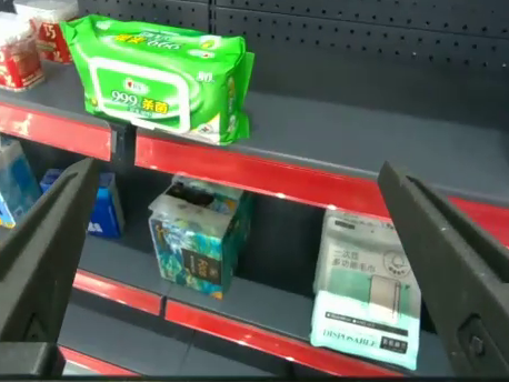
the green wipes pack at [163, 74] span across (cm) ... 11.2
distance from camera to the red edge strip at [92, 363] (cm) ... 96.2
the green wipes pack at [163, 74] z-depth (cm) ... 35.9
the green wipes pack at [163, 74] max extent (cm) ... 18.2
